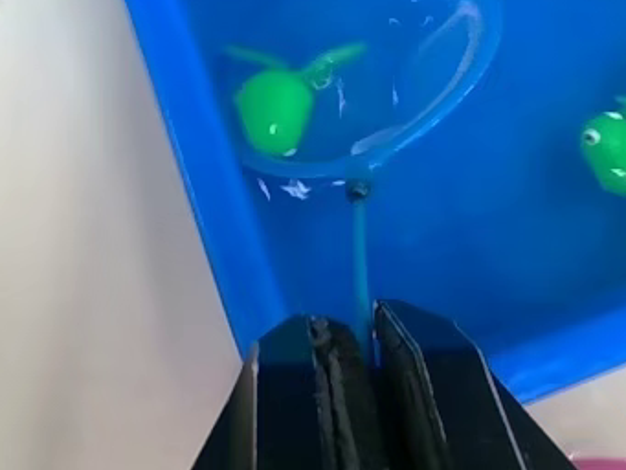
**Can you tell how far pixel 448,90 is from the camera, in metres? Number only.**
0.183

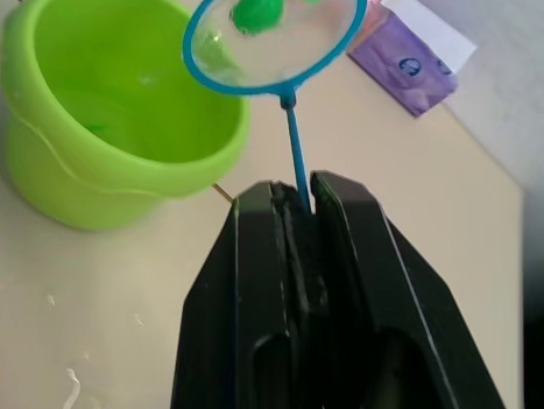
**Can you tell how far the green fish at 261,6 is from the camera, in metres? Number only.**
0.173

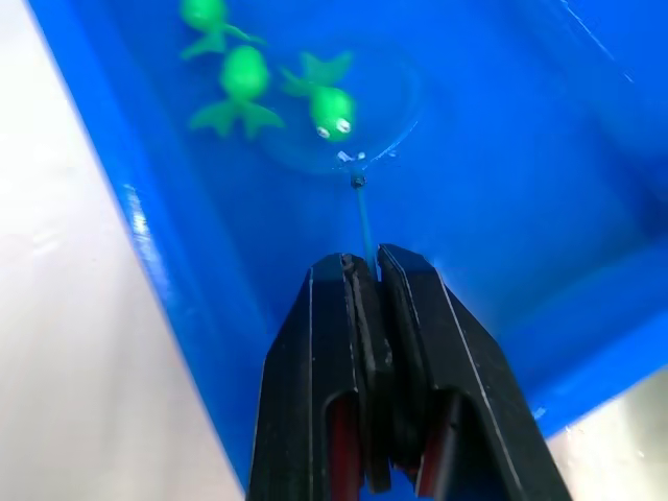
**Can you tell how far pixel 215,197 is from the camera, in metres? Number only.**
0.143

